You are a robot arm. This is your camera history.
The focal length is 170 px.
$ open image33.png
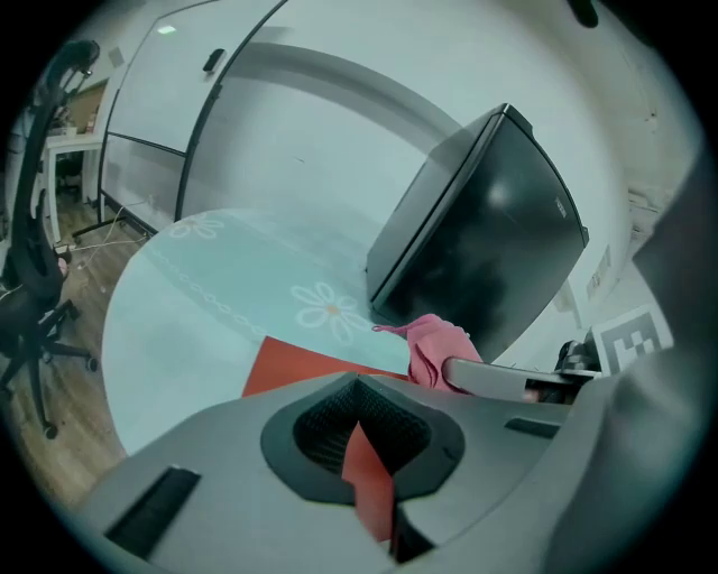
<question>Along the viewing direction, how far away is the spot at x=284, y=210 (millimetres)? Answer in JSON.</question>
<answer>{"estimate_mm": 774}</answer>
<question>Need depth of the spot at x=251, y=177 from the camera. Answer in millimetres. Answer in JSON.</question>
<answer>{"estimate_mm": 690}</answer>
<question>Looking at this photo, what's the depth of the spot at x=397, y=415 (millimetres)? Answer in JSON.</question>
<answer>{"estimate_mm": 66}</answer>
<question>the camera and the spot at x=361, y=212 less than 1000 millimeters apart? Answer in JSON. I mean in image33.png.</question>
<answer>{"estimate": true}</answer>
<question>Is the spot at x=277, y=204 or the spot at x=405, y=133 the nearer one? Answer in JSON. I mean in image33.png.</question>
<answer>{"estimate": "spot at x=405, y=133"}</answer>
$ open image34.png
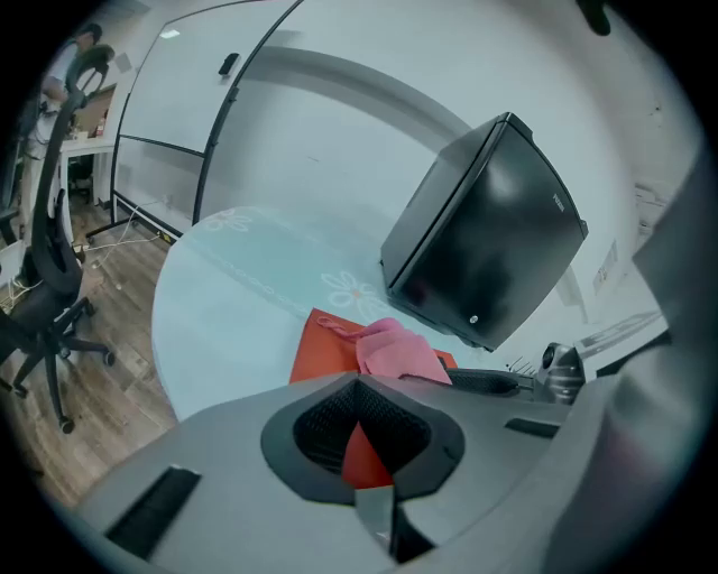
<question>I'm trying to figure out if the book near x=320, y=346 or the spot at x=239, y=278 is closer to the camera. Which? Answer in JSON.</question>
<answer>{"estimate": "book near x=320, y=346"}</answer>
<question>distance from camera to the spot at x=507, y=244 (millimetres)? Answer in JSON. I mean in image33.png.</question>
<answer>{"estimate_mm": 236}</answer>
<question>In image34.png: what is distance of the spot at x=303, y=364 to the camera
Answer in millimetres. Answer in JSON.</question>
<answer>{"estimate_mm": 136}</answer>
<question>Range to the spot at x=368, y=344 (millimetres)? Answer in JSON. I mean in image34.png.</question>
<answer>{"estimate_mm": 152}</answer>
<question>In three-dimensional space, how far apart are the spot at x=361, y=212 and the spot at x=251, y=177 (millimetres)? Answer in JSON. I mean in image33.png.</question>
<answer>{"estimate_mm": 601}</answer>
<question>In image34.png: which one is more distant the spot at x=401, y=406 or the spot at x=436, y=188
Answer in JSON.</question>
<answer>{"estimate": "spot at x=436, y=188"}</answer>
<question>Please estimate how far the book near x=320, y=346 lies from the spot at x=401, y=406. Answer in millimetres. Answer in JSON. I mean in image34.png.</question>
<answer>{"estimate_mm": 109}</answer>
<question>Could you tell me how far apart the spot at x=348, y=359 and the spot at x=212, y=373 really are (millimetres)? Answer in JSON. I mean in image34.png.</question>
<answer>{"estimate_mm": 127}</answer>
